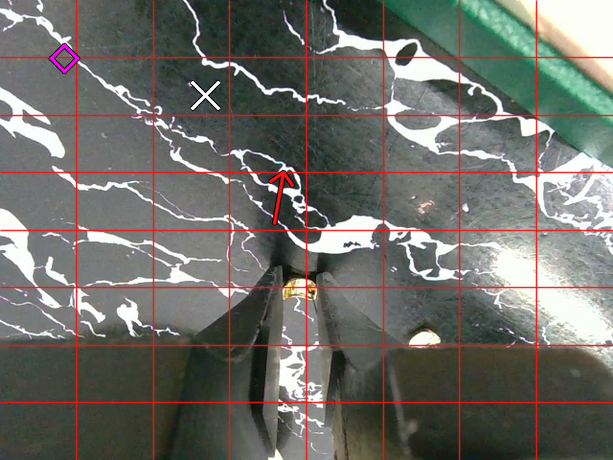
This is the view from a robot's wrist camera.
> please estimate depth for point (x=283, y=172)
Looks like 13.0 cm.
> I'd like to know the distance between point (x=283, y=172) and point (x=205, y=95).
approx 3.5 cm
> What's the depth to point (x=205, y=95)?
That's 11.8 cm.
